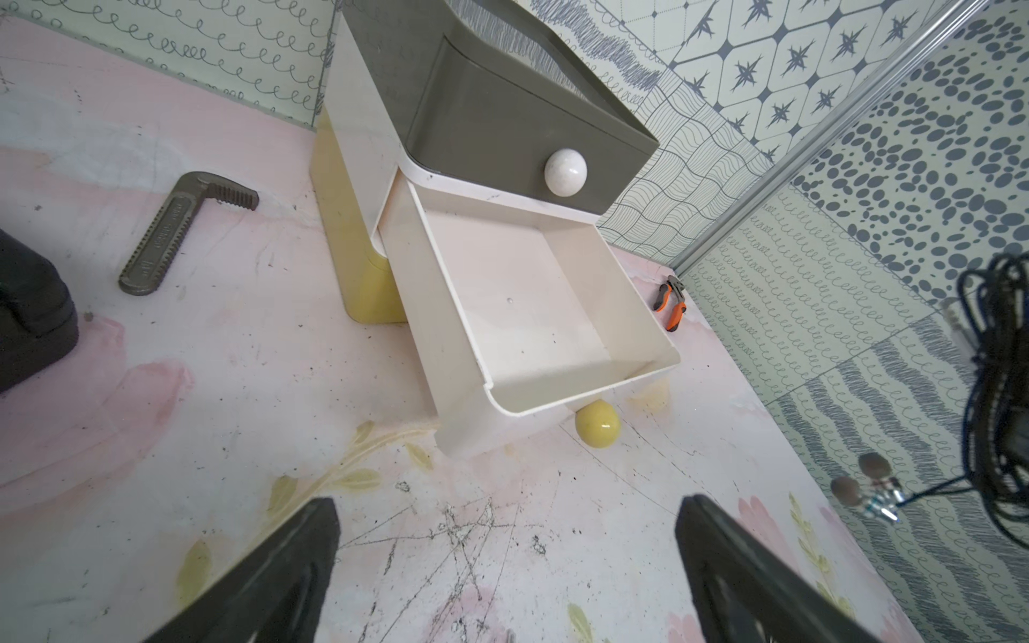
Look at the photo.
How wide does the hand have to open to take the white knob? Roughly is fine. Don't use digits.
three centimetres

